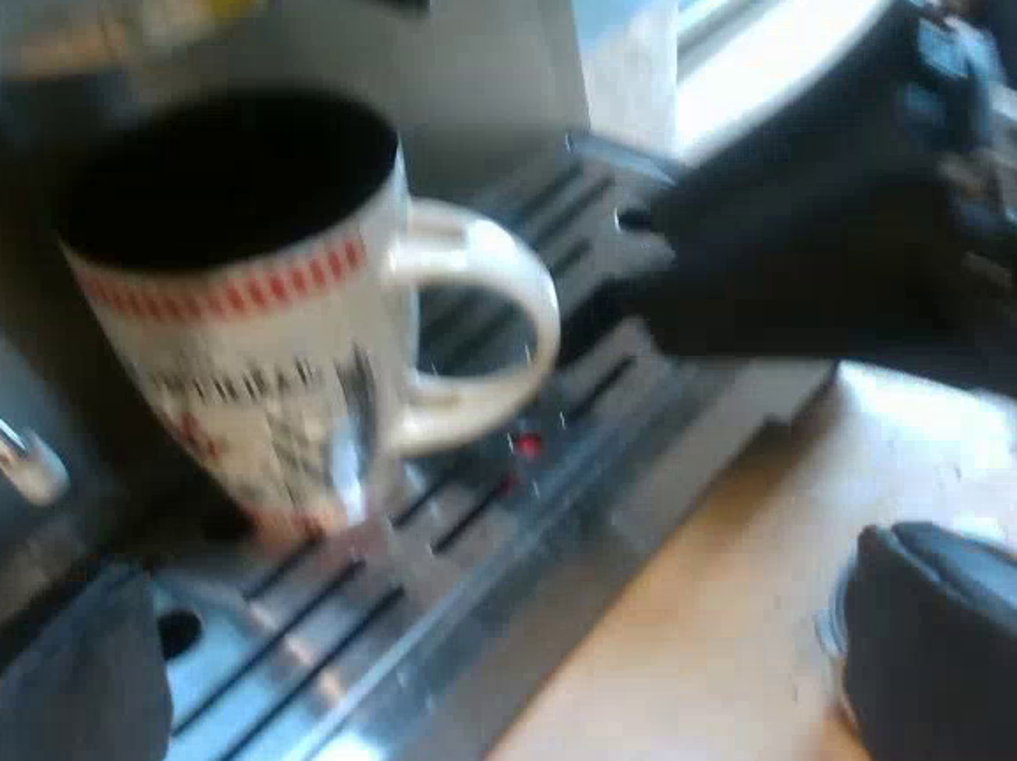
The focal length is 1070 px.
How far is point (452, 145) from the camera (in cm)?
39.0
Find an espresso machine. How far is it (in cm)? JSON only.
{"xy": [489, 39], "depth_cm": 38.5}
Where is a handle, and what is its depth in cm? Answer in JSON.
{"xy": [497, 330], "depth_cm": 35.7}
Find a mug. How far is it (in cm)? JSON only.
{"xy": [268, 330], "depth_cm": 23.4}
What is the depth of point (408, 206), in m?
0.252
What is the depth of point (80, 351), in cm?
29.8
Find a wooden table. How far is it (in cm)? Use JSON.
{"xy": [718, 636], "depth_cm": 32.8}
